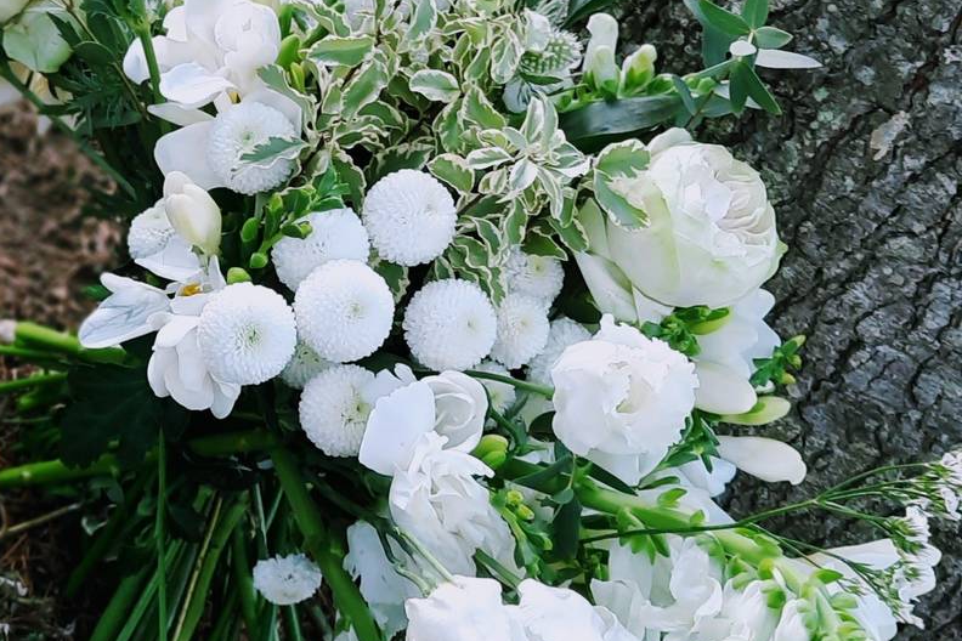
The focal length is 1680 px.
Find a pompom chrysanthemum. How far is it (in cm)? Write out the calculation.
Pixel: (344, 310)
Endpoints: (338, 260), (350, 361)
Size in pixels = sqrt((350 - 338)^2 + (361 - 260)^2) = 102 px
Real size: about 3.5 cm
Distance = focal length * real size / size in pixels = 1680 * 3.5 / 102 = 57.6 cm
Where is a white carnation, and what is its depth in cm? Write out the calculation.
Pixel: (622, 400)
Endpoints: (611, 317), (624, 481)
Size in pixels = sqrt((624 - 611)^2 + (481 - 317)^2) = 165 px
Real size: about 5.5 cm
Distance = focal length * real size / size in pixels = 1680 * 5.5 / 165 = 56.0 cm
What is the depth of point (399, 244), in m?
0.602
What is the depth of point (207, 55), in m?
0.624
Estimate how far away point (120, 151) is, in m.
0.714
